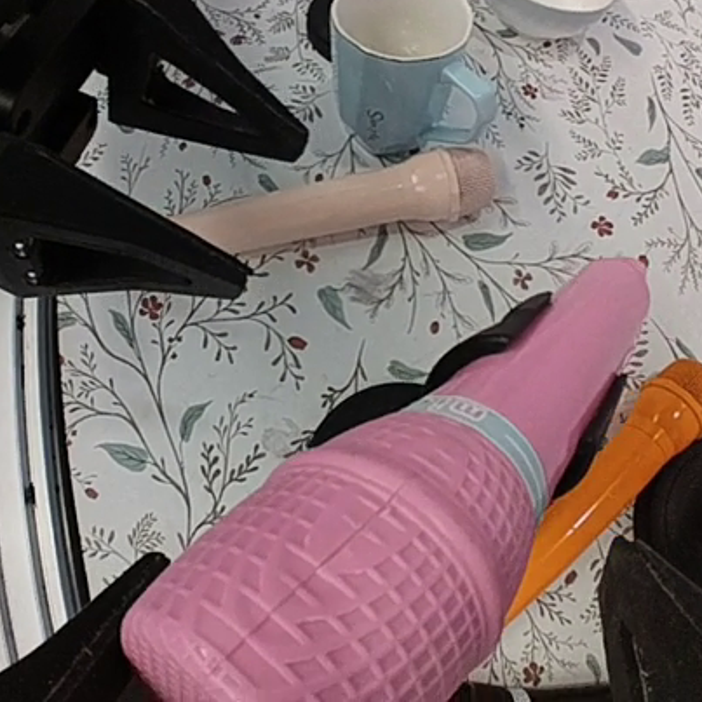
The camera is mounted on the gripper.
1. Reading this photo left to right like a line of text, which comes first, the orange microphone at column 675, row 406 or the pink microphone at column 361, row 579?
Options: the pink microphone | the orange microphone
the pink microphone
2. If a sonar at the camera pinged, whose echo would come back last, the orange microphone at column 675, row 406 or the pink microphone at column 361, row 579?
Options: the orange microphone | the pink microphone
the orange microphone
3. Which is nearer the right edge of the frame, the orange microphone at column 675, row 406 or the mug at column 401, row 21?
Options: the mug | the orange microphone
the orange microphone
